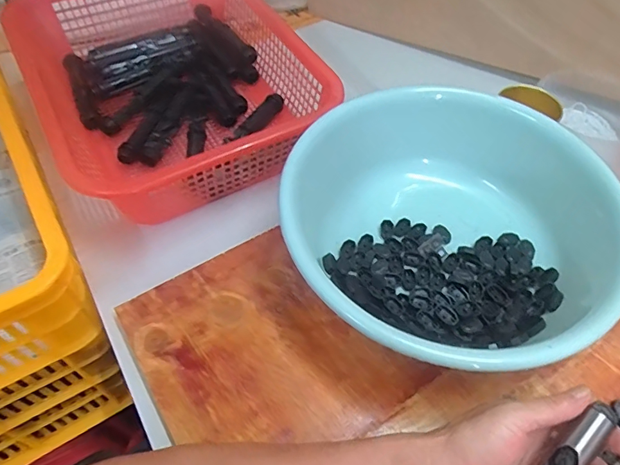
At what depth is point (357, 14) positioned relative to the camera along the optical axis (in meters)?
0.76

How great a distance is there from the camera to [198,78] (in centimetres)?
63.5

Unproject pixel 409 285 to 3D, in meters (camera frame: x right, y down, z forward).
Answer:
(0.098, 0.052, 0.450)

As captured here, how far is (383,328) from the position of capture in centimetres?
33.6

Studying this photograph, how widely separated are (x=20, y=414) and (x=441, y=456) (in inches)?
18.63

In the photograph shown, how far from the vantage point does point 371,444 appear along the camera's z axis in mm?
331

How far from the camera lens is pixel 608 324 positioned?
332 mm

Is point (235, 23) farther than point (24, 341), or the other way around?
point (235, 23)

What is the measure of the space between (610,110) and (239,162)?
0.51m

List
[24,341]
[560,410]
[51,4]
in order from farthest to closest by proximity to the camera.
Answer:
1. [51,4]
2. [24,341]
3. [560,410]

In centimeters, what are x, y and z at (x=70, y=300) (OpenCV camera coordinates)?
(-22.9, 6.5, 45.8)

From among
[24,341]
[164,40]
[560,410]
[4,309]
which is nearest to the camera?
[560,410]

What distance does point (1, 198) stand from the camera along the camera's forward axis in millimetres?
638

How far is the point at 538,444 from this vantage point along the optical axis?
0.34 metres

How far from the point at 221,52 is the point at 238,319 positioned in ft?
1.30

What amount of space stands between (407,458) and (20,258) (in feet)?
1.66

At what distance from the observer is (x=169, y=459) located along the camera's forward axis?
0.32 m

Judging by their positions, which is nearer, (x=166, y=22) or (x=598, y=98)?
(x=598, y=98)

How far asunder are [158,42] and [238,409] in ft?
1.80

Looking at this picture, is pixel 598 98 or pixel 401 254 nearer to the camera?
pixel 401 254

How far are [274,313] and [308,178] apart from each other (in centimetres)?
13.3

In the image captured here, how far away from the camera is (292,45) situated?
1.864ft

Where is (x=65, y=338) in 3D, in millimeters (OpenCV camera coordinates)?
(-246, 107, 483)
